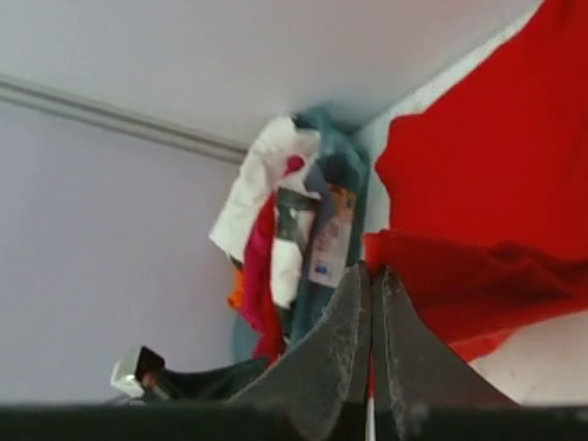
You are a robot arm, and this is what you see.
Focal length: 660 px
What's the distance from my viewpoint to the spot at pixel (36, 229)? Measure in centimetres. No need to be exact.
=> 95cm
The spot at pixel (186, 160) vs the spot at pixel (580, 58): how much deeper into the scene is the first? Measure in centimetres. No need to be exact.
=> 58cm
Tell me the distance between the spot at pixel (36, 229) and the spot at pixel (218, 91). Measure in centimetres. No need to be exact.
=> 32cm
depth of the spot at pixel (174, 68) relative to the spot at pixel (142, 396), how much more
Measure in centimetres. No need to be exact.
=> 15cm
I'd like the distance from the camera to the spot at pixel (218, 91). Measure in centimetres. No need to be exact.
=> 89cm
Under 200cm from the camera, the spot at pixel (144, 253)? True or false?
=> True
